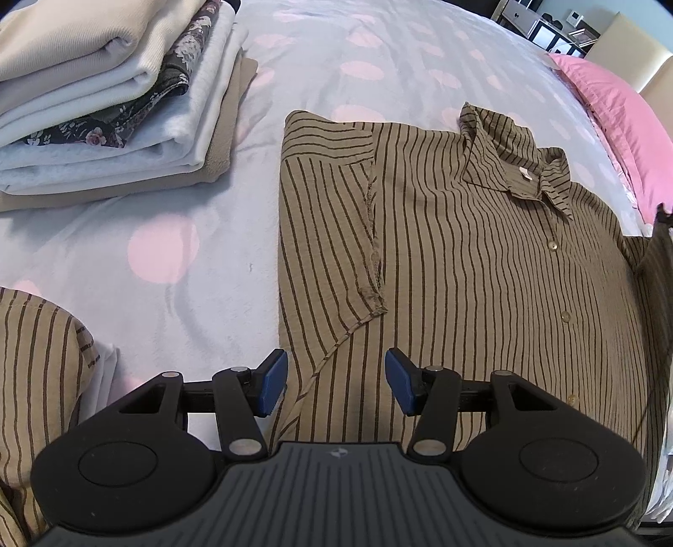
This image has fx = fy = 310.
Question: Say the depth of pixel x=337, y=332. (in centimeters) Roughly is fine. Return JSON.
Answer: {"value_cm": 23}

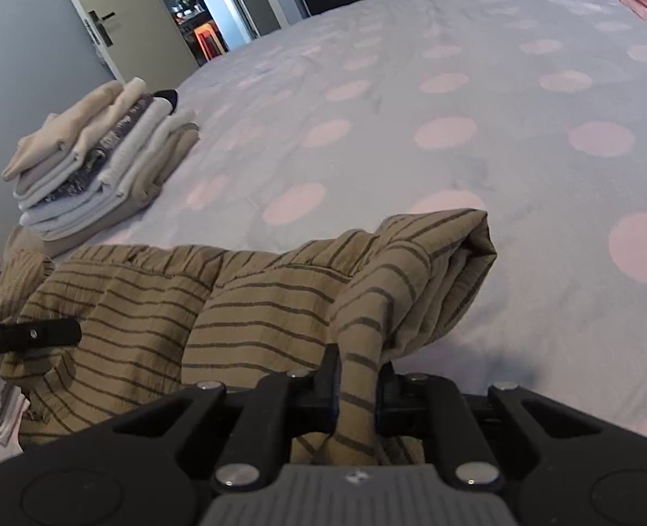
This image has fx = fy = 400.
Question: Say the depth of pixel x=73, y=126. (in centimeters) Roughly is fine. Return JSON.
Answer: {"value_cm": 51}

